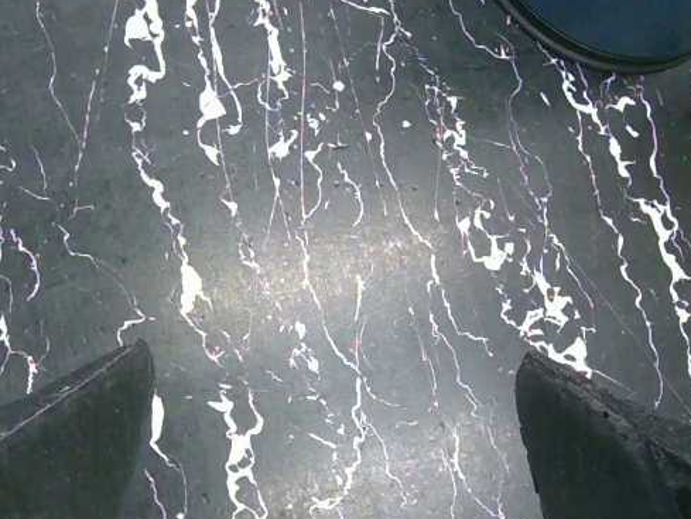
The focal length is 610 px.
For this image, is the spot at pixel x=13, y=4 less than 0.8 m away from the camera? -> yes
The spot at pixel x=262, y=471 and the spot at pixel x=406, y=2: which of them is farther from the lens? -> the spot at pixel x=406, y=2
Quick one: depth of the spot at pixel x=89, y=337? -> 0.334 m
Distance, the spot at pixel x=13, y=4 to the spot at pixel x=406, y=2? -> 0.237 m
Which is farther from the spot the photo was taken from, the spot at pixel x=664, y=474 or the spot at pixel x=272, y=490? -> the spot at pixel x=272, y=490
